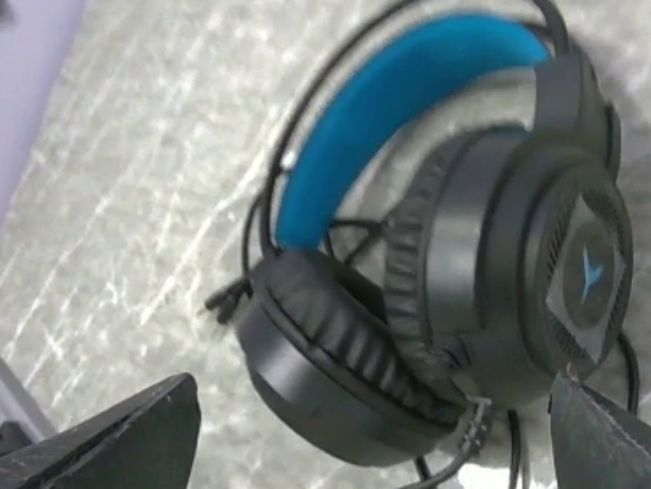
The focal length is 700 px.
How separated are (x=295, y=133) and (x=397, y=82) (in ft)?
0.347

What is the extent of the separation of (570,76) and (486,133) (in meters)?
0.043

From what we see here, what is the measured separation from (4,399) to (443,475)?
48.9 centimetres

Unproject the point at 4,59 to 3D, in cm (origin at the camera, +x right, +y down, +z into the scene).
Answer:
(-30.5, -17.5, 71.0)

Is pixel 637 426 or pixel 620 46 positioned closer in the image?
pixel 637 426

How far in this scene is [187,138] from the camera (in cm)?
53.2

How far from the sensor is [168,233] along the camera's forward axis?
51.7cm

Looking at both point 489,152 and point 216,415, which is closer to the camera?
point 489,152

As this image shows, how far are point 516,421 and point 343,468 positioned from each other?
0.337 ft

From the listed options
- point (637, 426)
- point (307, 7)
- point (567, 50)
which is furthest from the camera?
point (307, 7)

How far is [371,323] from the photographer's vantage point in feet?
0.817

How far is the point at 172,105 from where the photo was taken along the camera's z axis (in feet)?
1.837

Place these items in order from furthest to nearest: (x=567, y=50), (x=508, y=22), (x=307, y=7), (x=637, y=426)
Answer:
(x=307, y=7) → (x=508, y=22) → (x=567, y=50) → (x=637, y=426)

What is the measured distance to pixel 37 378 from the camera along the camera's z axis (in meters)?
0.603

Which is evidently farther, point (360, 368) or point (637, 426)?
point (360, 368)

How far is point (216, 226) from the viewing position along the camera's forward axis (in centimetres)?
47.8

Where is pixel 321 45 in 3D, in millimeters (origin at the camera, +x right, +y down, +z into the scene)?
(-1, -124, 449)

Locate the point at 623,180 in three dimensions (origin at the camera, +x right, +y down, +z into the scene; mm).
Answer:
(125, -27, 283)

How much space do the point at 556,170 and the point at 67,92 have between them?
0.595 m

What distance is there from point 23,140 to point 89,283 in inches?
9.32

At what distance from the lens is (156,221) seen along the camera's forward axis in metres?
0.533

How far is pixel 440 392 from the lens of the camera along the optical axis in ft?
0.797

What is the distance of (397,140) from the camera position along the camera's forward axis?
381 millimetres
